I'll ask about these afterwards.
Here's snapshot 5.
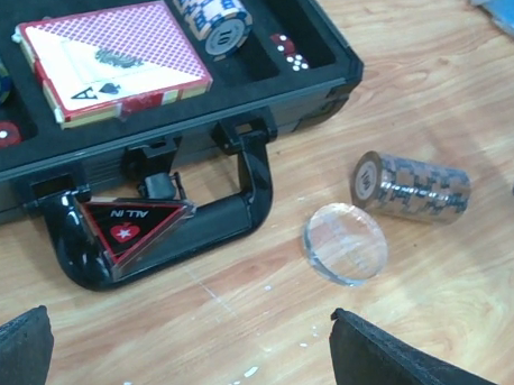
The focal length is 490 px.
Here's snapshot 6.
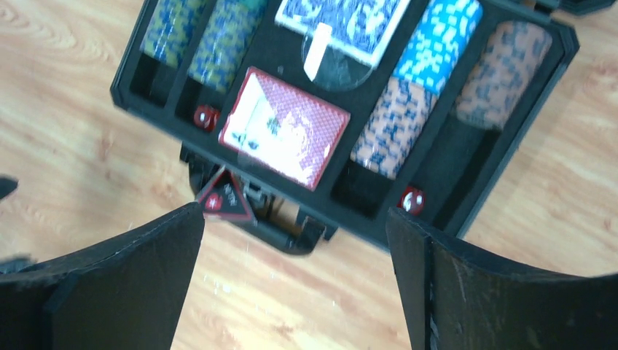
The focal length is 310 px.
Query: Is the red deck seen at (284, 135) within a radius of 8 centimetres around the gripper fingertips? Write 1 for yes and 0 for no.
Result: 0
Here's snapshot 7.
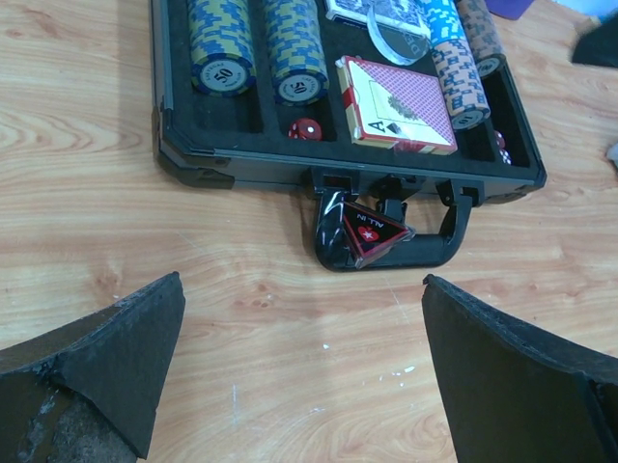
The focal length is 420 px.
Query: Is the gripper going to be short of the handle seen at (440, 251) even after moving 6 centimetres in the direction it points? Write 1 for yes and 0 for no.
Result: 1
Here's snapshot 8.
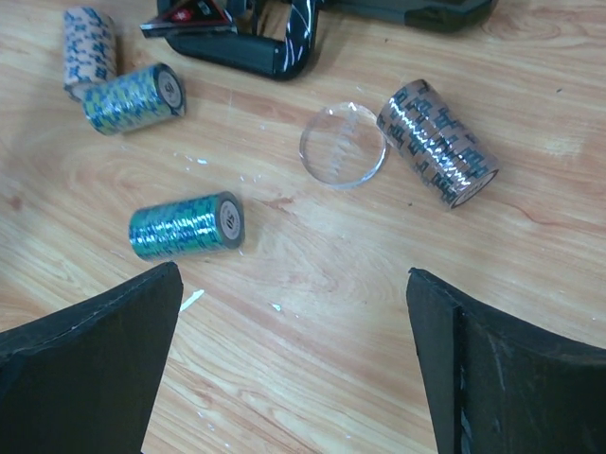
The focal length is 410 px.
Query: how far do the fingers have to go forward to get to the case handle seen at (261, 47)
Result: I'd say 19.1 centimetres.
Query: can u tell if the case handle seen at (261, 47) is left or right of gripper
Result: Left, that's it.
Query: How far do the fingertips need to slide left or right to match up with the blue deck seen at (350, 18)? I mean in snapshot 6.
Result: 4.0 centimetres to the right to line up with the blue deck seen at (350, 18).
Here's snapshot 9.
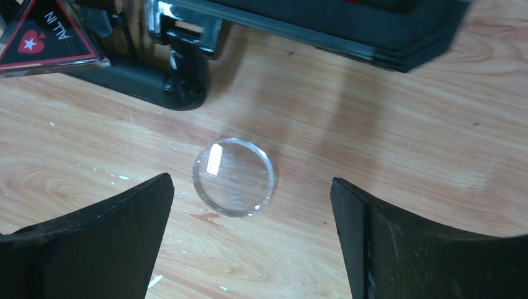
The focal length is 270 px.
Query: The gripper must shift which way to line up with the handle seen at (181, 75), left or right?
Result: Easy: left.
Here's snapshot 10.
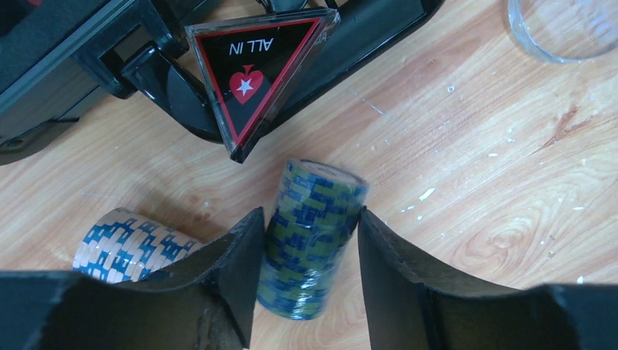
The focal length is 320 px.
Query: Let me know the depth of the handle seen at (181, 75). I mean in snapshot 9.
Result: Its depth is about 14.1 centimetres.
